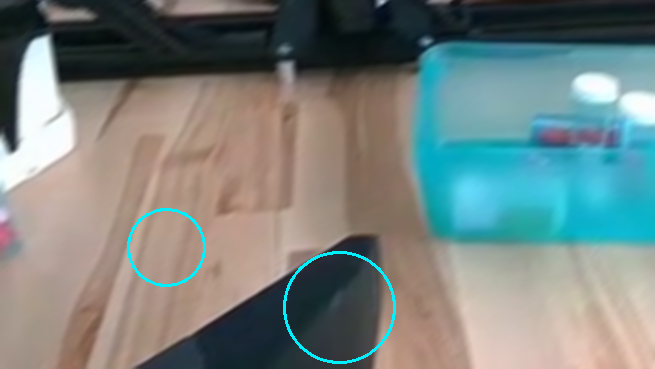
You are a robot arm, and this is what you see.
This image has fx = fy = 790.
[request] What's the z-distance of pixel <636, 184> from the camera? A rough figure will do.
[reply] approx. 39 cm
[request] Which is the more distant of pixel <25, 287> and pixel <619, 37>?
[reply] pixel <619, 37>
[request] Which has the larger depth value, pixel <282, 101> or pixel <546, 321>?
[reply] pixel <282, 101>
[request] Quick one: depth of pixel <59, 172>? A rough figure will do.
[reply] approx. 52 cm
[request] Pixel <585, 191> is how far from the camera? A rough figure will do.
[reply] approx. 40 cm
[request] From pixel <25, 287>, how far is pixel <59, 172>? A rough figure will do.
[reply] approx. 10 cm
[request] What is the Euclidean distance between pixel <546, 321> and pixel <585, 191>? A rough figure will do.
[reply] approx. 7 cm
